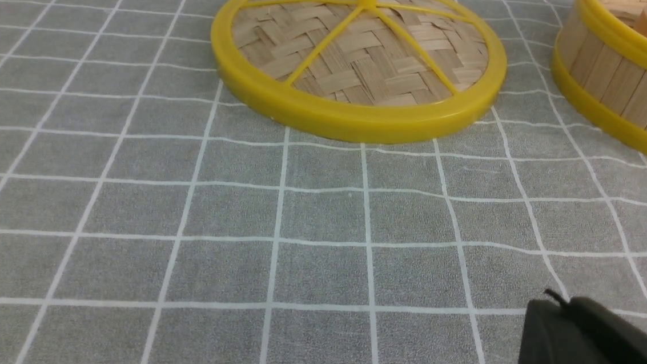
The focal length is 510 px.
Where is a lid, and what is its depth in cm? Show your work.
Pixel: (399, 58)
Edge pixels: (239, 50), (487, 50)
Apparent span = 487 - 239 = 248 px
Real span ≈ 18.3 cm
Distance from the camera = focal length · real span / apparent span = 510 · 18.3 / 248 = 37.6 cm
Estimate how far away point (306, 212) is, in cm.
27.4
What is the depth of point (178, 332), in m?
0.216
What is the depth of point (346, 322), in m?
0.230
